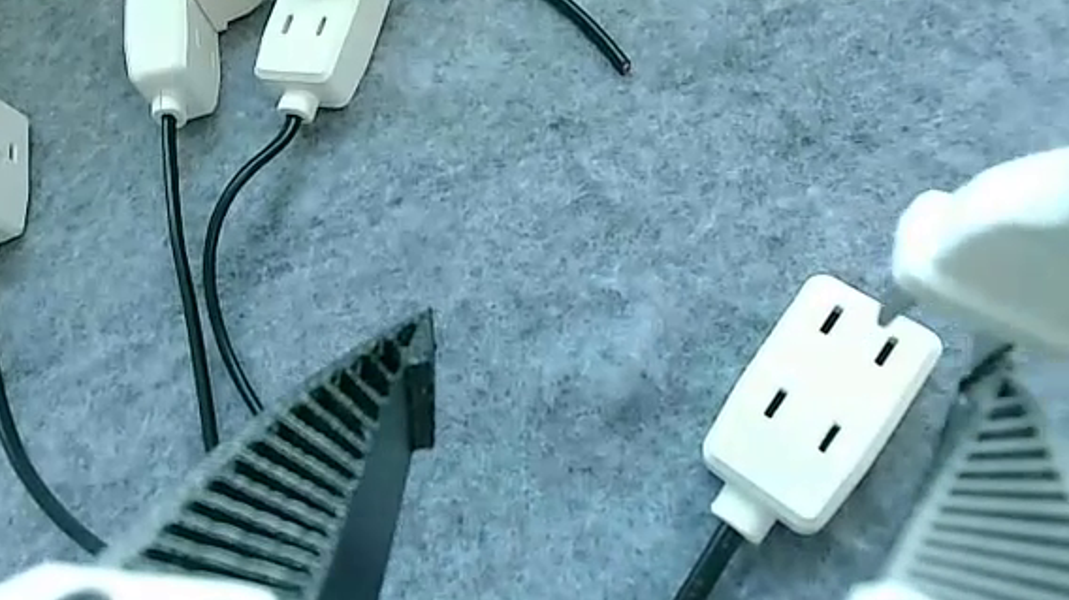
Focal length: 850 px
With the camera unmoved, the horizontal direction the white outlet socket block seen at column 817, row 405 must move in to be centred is left.
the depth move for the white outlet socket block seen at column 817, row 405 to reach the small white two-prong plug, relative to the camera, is closer
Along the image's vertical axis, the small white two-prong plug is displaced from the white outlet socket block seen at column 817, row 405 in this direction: up.
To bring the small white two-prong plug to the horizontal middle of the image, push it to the left.
